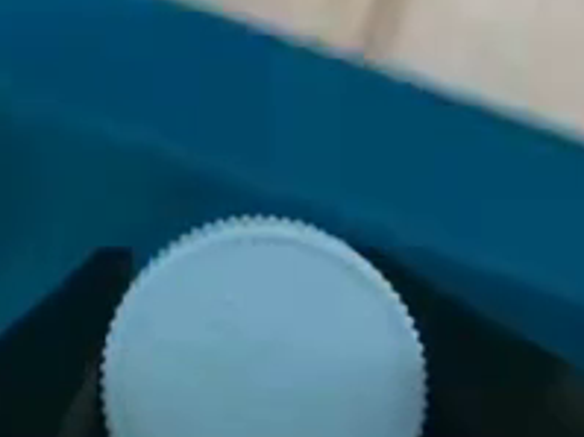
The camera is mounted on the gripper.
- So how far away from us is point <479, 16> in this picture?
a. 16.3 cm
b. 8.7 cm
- a
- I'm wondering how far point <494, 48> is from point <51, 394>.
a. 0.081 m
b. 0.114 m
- b
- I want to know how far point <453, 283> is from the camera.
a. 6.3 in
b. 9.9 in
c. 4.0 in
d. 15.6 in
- a
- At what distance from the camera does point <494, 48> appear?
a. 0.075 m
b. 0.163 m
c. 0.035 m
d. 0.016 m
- b
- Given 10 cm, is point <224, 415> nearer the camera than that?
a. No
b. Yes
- b
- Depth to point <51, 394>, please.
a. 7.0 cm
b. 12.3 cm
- a
